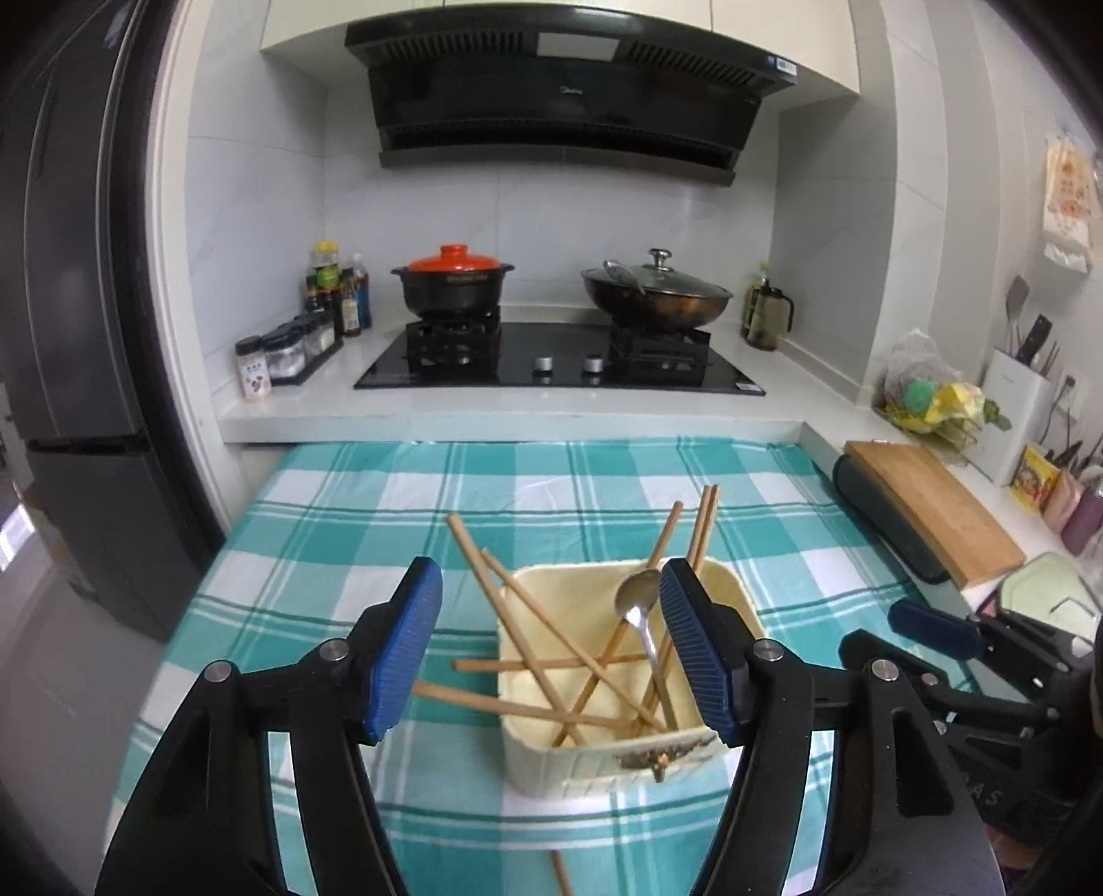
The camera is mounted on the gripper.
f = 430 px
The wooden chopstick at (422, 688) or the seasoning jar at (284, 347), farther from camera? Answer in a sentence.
The seasoning jar is more distant.
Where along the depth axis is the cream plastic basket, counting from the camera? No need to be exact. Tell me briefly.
Maybe 282 mm.
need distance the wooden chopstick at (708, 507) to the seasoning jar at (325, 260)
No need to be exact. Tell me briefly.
Roughly 1027 mm.
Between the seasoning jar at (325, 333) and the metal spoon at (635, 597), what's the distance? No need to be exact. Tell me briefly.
Approximately 862 mm.
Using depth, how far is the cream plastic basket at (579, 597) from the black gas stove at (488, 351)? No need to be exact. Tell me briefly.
approx 616 mm
